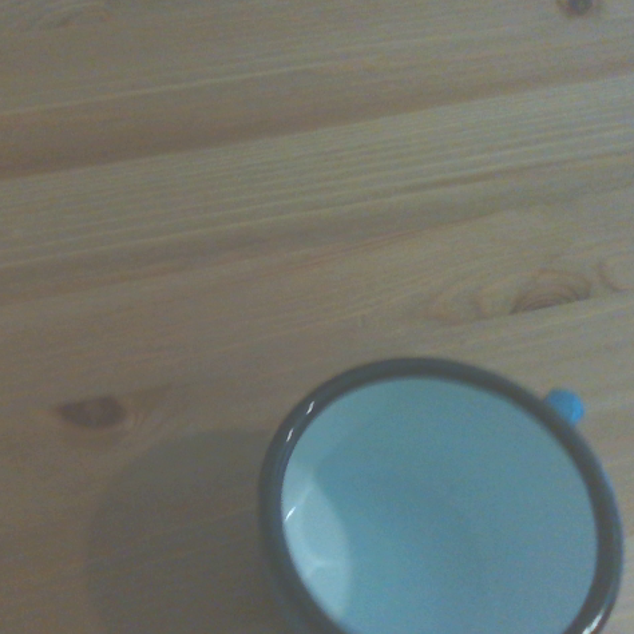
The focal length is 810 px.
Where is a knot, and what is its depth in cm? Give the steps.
Location: (91, 412)
Opposite edges: (65, 420), (123, 408)
Span in pixels = sqrt((123 - 65)^2 + (420 - 408)^2) = 59 px
Real span: about 2.1 cm
Distance = focal length * real span / span in pixels = 810 * 2.1 / 59 = 28.8 cm
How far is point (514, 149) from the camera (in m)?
0.352
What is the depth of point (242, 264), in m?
0.324
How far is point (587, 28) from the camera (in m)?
0.385
